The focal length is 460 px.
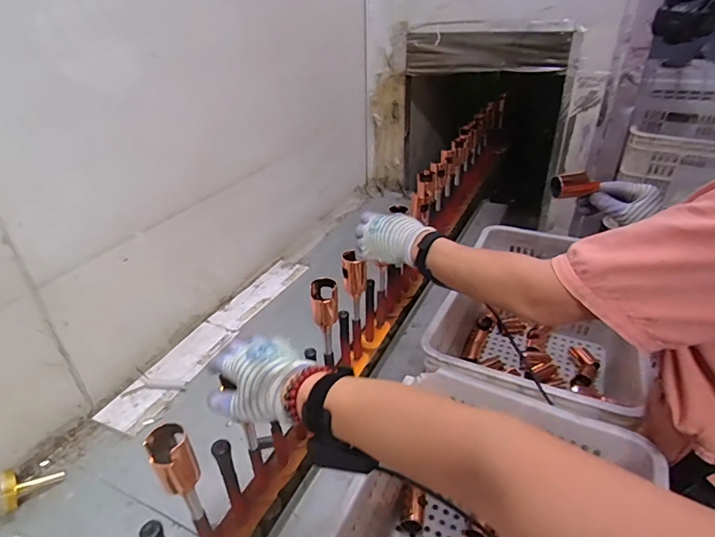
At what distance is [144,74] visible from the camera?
798 millimetres

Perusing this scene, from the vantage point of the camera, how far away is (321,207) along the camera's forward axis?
1.530 m

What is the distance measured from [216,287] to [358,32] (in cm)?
98.3

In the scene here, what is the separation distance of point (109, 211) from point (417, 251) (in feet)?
1.745

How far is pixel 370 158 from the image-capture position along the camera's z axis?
5.728 ft

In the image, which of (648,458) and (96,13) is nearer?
(648,458)

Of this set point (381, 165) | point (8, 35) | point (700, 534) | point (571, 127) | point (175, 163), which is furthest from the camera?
point (381, 165)

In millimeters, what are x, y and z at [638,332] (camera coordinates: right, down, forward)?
(293, 67, 480)

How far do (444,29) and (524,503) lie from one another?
1.523m

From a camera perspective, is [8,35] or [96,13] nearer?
[8,35]

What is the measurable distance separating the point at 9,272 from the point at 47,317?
10.1cm

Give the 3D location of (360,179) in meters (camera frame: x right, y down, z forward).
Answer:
(0.010, -0.336, 1.735)

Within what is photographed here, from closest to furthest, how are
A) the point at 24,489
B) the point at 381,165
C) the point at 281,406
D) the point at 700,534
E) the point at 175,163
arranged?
the point at 700,534 → the point at 281,406 → the point at 24,489 → the point at 175,163 → the point at 381,165

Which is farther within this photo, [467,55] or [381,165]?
[381,165]

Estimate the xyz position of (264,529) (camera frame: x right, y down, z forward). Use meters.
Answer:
(-0.138, 0.386, 0.676)

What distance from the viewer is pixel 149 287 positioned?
89.9 centimetres

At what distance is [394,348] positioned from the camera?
974 mm

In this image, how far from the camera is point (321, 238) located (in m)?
1.453

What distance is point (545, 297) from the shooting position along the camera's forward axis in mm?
533

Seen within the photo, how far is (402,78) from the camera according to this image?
1.583 m

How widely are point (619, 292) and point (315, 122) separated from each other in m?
1.201

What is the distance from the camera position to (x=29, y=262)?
0.685 meters

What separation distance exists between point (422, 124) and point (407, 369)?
56.59 inches
